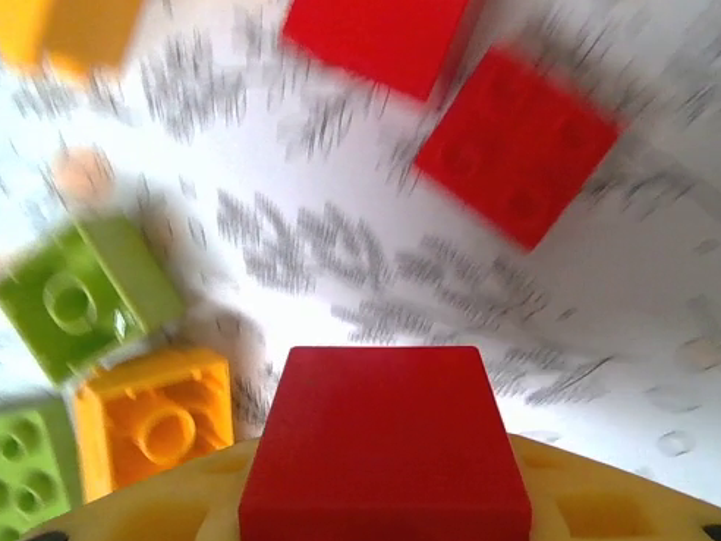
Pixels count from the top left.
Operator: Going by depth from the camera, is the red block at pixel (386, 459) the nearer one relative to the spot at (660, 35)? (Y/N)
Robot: Y
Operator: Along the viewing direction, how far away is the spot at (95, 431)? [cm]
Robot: Estimated at 13.0 centimeters.
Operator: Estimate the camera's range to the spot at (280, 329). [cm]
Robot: Roughly 15.4 centimeters.
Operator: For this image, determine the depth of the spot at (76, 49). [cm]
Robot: About 13.1 centimeters from the camera.
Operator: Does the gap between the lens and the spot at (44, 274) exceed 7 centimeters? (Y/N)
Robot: Y
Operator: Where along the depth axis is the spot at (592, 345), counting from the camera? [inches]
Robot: The depth is 5.4 inches.
